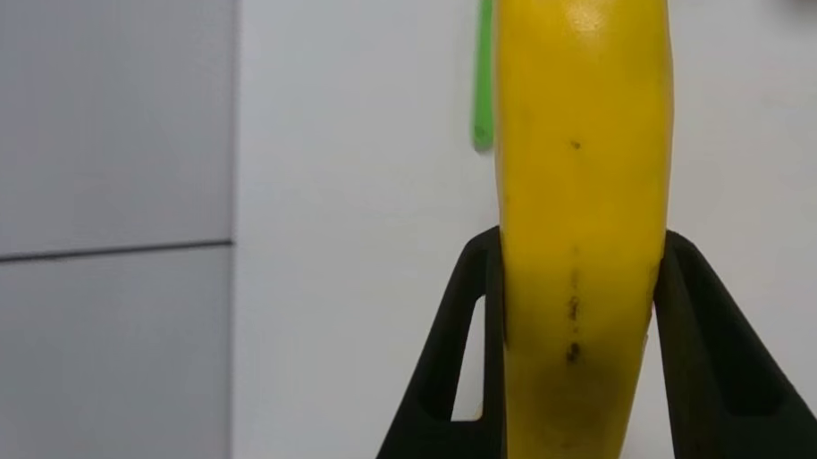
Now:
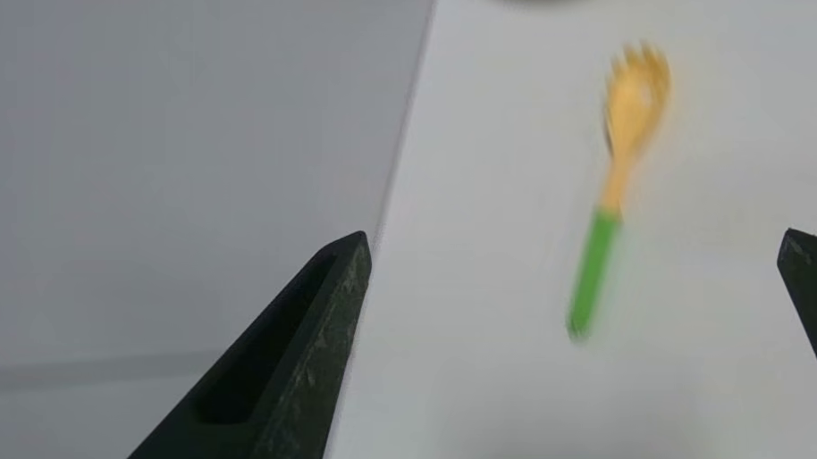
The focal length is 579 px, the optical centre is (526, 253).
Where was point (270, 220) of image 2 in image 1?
[75, 83]
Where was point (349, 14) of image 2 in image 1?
out of view
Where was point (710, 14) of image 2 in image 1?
out of view
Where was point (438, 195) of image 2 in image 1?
[292, 32]
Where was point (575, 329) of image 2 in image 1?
[481, 142]
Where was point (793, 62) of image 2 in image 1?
out of view
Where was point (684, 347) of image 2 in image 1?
hidden
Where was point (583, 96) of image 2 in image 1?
out of view
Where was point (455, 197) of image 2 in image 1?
[312, 28]
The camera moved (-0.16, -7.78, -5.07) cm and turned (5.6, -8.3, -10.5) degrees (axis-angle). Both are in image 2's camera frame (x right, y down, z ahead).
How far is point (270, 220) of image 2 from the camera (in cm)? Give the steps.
Same point in image 1: (75, 83)
Lens distortion: small
With the camera's turn undone = (75, 83) rotated by (-5.6, 8.3, 10.5) degrees = (234, 92)
Disparity in y = 92 - 220 = -128 px
Pixels from centre = 92 - 253 = -161 px
Depth = (focal length * move down - pixels from centre * move ahead) / disparity = (579 * (-7.78) - (-161) * (-5.07)) / (-128) = (-4504.62 - 816.27) / (-128) = -5320.89 / (-128) = 41.6 cm
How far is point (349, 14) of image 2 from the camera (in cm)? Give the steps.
Same point in image 1: out of view, so can't triangulate
Depth by eye ~ 41.8 cm
